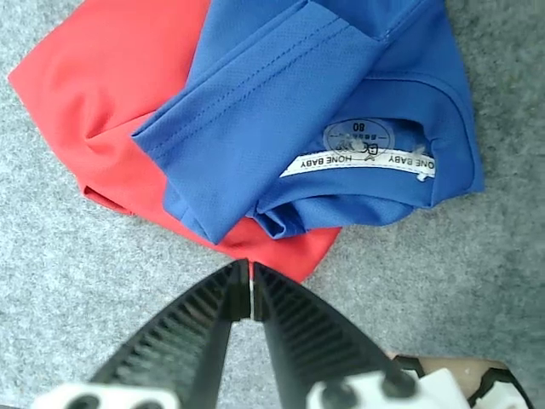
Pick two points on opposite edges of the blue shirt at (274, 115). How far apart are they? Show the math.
True size ≈ 16.4 cm
Edges: (137, 132), (469, 91)
Apparent size = √((469 - 137)² + (132 - 91)²) = 335 px
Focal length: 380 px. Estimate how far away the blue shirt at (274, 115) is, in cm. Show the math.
Distance from the camera = focal length · true size / apparent size = 380 · 16.4 / 335 = 18.6 cm
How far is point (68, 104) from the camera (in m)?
0.209
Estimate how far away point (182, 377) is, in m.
0.078
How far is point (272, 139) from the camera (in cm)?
18.5
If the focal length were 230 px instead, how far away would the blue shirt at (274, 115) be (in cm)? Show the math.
Distance from the camera = focal length · true size / apparent size = 230 · 16.4 / 335 = 11.3 cm
